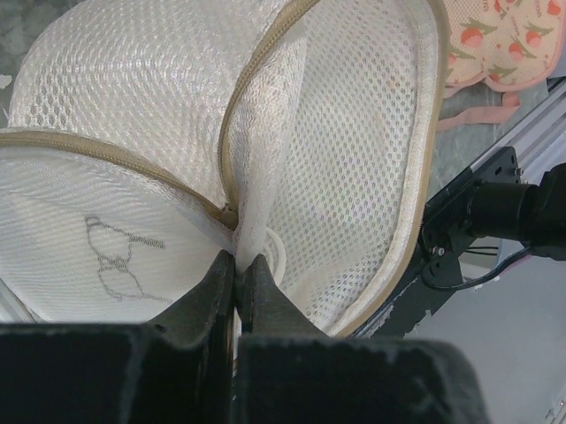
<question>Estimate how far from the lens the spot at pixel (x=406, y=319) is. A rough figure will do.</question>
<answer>Its depth is about 16 inches.</answer>
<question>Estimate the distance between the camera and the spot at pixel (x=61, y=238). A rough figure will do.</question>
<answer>Close to 6 inches.</answer>
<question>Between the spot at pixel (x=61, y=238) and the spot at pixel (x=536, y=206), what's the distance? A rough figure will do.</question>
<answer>Best guess: 16 inches.</answer>
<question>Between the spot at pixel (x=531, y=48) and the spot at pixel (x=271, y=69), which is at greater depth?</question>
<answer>The farther one is the spot at pixel (x=531, y=48).</answer>
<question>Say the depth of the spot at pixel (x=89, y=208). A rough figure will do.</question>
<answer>Around 6 inches.</answer>
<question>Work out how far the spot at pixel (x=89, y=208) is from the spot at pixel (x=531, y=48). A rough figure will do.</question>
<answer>About 20 inches, straight-line.</answer>
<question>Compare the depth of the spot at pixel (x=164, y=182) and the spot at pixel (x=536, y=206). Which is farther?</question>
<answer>Looks like the spot at pixel (x=536, y=206).</answer>
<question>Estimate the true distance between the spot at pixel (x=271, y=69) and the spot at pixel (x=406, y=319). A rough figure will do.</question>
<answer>Straight line: 14 inches.</answer>
